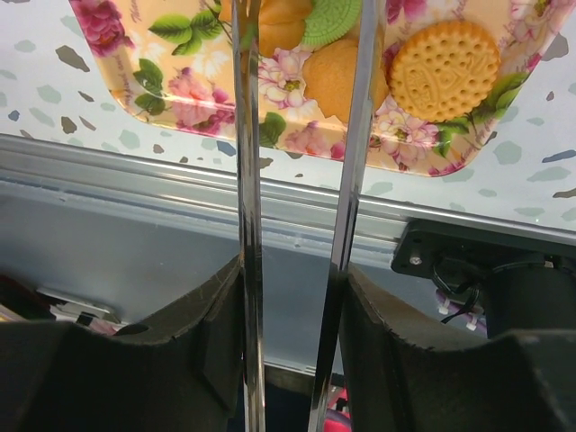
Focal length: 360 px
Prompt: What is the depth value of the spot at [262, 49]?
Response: 16.0 cm, roughly.

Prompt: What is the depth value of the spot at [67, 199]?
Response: 35.3 cm, roughly.

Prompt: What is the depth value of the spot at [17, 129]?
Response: 28.6 cm, roughly.

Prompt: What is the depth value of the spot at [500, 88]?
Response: 16.1 cm, roughly.

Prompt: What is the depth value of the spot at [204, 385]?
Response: 6.9 cm, roughly.

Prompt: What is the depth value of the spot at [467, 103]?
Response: 16.8 cm, roughly.

